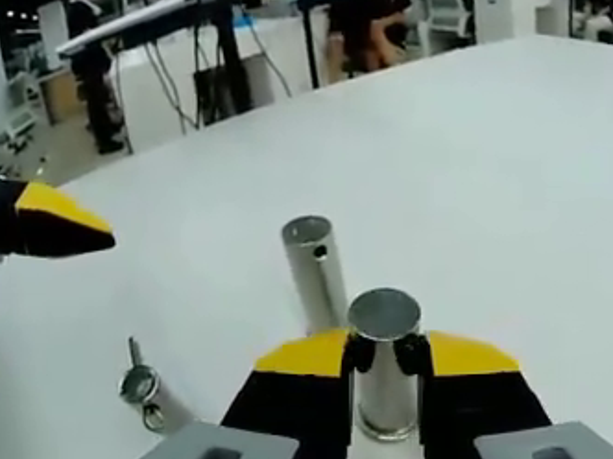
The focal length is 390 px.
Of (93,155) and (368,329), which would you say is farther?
(93,155)

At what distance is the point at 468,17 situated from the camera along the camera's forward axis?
2935mm

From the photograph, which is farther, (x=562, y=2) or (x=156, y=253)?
(x=562, y=2)

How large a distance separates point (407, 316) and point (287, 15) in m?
2.07

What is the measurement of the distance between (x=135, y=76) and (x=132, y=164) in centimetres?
161.6

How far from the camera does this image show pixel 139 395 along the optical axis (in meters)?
0.10

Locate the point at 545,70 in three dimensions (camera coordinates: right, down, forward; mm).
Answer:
(366, -236, 482)

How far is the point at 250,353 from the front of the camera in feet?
0.60

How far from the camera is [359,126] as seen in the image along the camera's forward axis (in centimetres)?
40.4

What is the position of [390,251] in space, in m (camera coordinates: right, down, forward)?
(0.049, 0.014, 0.227)

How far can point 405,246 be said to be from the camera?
0.748 feet

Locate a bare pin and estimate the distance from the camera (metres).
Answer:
[316, 270], 0.147 metres

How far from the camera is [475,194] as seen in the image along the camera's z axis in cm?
25.5

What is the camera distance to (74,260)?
0.918ft

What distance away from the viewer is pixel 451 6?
298.1 cm

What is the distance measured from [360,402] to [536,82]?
19.83 inches

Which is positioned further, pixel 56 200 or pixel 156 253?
pixel 156 253

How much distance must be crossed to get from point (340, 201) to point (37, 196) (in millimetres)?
202
